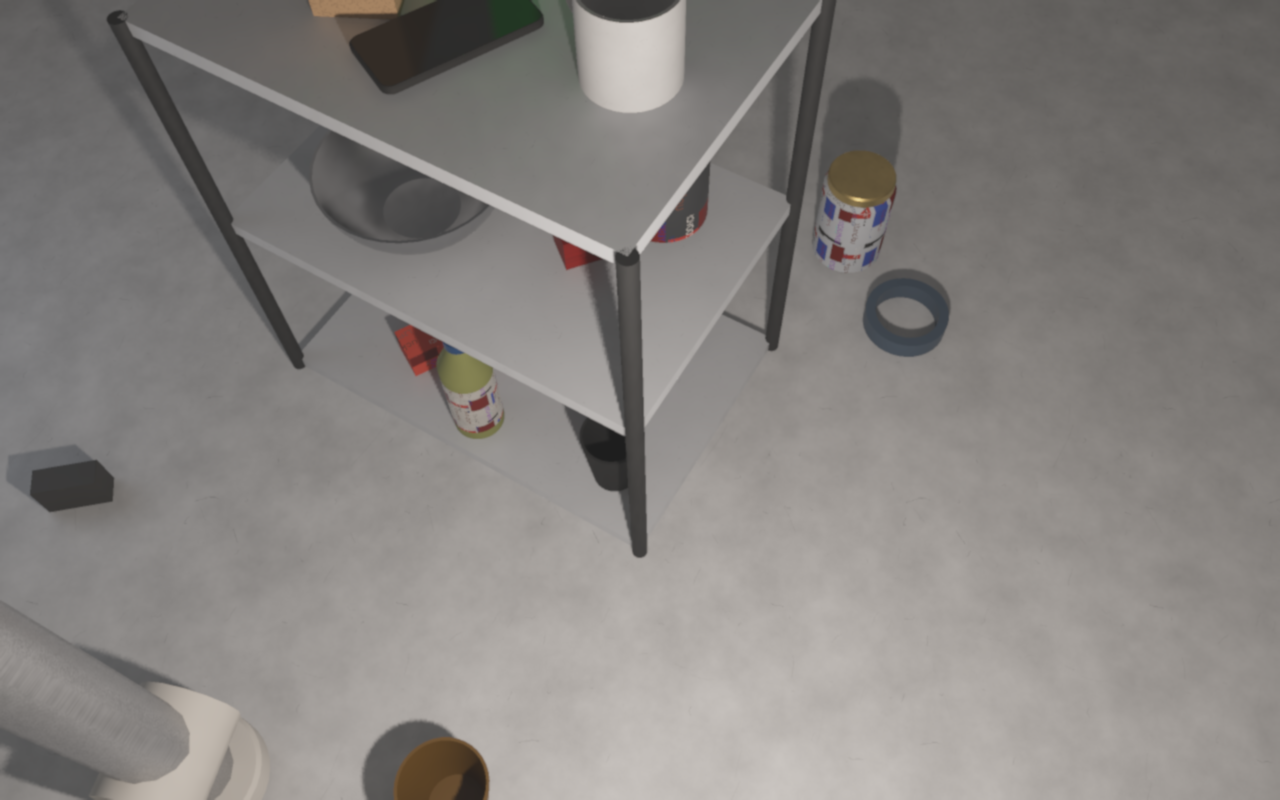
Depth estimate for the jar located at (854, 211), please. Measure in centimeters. 127.7 centimetres
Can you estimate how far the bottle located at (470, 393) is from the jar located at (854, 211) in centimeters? 49.2 centimetres
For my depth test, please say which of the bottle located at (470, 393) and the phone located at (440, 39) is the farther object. the bottle
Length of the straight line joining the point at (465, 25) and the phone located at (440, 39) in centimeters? 2.4 centimetres
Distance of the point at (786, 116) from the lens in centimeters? 151.8 centimetres
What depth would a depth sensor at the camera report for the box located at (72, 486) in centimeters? 119.4 centimetres
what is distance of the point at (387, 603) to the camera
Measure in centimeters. 117.0 centimetres
